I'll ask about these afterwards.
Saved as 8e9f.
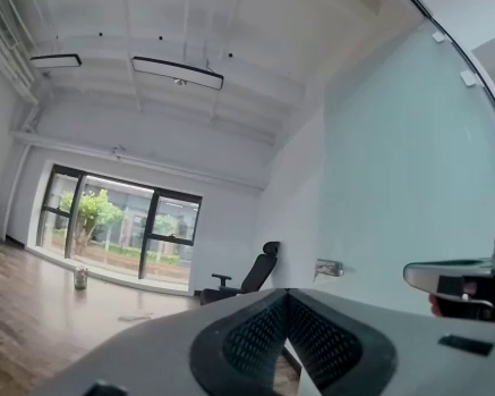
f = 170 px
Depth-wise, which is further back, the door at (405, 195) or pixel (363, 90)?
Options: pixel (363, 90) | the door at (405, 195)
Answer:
pixel (363, 90)
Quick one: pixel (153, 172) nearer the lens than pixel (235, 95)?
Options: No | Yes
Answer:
No
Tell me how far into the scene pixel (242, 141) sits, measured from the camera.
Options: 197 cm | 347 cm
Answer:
347 cm
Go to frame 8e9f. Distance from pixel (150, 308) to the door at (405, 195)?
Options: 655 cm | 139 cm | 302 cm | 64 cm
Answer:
302 cm
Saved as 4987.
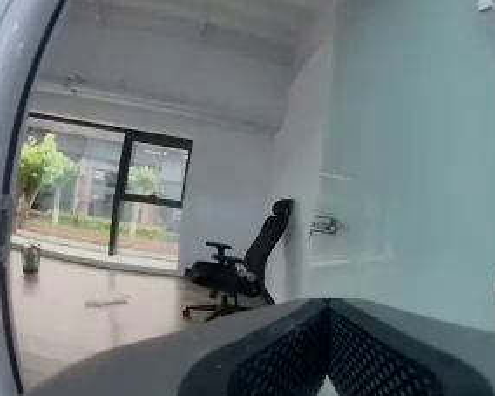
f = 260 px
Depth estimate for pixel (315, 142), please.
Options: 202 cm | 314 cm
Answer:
202 cm
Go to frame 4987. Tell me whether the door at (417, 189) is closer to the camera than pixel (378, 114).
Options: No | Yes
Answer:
Yes
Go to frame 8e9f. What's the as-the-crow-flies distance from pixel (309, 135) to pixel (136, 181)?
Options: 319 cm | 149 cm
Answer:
319 cm
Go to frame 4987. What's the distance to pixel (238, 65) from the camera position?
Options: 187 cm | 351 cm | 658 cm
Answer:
351 cm
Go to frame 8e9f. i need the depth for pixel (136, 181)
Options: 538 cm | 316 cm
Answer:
316 cm
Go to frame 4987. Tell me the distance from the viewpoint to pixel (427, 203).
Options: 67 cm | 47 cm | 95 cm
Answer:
67 cm
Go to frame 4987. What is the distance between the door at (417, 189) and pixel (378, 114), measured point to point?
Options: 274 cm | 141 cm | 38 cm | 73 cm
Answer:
38 cm
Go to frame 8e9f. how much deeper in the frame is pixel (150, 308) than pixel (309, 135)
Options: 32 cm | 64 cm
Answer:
32 cm
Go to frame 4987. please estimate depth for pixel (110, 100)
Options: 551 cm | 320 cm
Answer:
320 cm
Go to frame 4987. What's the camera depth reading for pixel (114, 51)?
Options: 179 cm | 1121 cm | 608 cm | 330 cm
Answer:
330 cm
